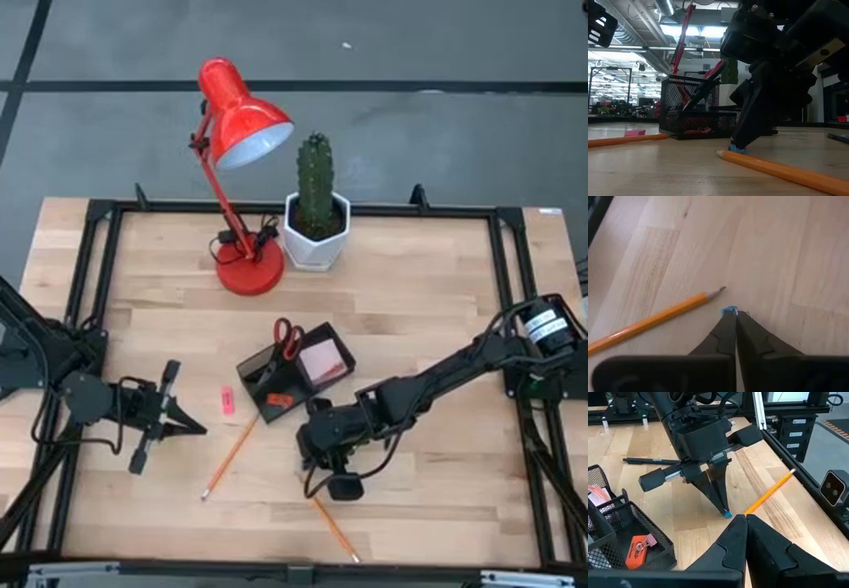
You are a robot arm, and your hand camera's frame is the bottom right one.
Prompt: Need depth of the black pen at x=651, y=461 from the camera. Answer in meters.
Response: 0.457

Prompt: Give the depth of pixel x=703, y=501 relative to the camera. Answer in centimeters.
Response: 36.9

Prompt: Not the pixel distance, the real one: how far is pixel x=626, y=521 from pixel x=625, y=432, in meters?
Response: 0.362

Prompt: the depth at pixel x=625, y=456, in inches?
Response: 19.1

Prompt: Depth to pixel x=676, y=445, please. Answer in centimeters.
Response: 30.1

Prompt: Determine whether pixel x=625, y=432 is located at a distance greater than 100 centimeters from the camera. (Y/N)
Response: N.

